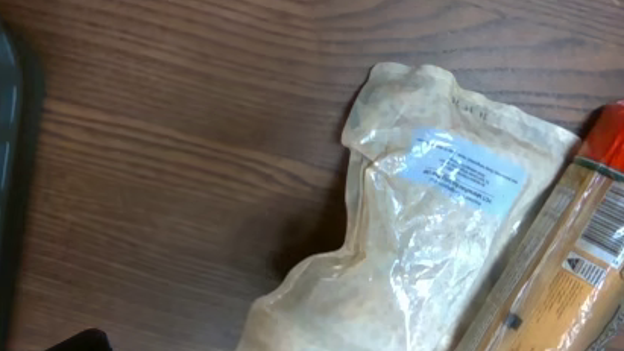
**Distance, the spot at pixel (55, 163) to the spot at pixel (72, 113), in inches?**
Approximately 1.4 inches.

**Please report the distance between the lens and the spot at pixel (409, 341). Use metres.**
Approximately 0.294 metres.

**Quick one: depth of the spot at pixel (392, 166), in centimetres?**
Approximately 28.0 centimetres.

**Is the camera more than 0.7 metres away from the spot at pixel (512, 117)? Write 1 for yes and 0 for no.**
0

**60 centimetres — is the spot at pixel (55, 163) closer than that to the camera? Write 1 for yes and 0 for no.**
1

